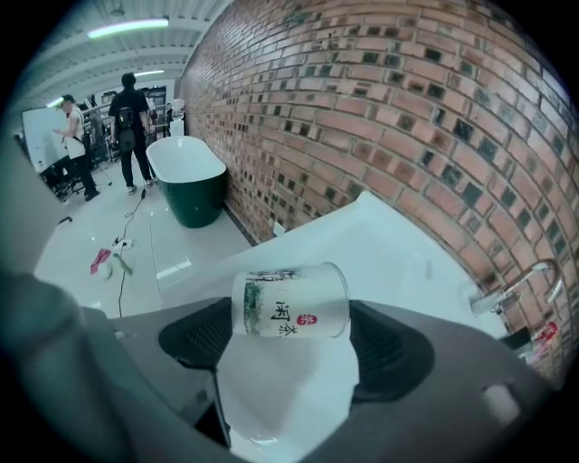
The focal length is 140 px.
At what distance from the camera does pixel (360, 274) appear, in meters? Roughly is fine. Roughly 0.21 m from the viewpoint.
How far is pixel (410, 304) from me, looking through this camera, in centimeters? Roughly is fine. Depth: 18 cm.
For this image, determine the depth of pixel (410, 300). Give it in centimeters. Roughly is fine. That's 19 cm.
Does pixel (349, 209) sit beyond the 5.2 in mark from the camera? yes
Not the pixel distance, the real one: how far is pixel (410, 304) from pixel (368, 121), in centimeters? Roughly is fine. The distance is about 47 cm.
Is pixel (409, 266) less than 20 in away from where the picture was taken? yes
